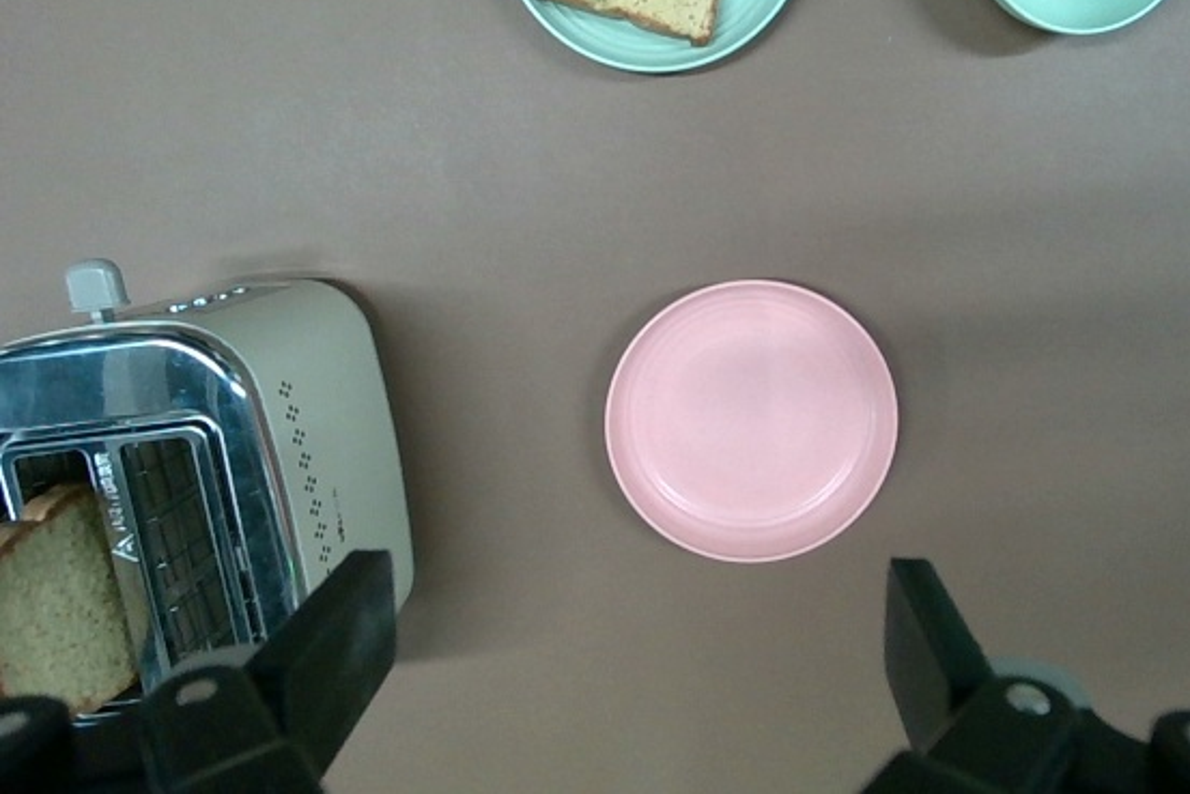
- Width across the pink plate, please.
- about 20.1 centimetres
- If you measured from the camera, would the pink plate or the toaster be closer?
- the toaster
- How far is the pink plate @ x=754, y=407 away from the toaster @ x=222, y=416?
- about 32.8 centimetres
